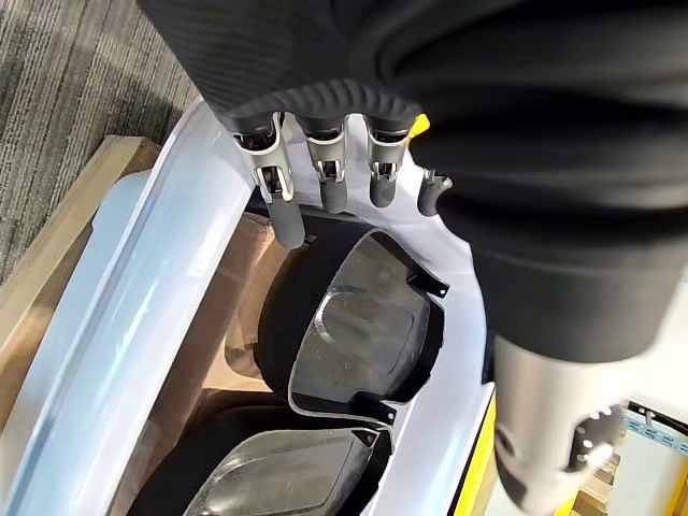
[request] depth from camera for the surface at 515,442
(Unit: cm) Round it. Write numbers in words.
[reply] Seven centimetres.
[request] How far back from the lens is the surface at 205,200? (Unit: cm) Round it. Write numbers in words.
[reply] Twelve centimetres.
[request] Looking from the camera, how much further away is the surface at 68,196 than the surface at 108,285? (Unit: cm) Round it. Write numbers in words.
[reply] Thirty-three centimetres.
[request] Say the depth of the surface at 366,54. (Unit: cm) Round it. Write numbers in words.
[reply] Six centimetres.
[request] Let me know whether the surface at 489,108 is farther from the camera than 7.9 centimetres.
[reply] No.
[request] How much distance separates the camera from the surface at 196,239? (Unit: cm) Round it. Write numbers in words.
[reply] Twelve centimetres.
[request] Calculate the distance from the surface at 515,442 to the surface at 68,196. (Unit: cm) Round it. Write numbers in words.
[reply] Fifty-eight centimetres.
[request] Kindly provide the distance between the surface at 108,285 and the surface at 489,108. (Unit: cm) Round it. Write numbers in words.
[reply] Thirteen centimetres.
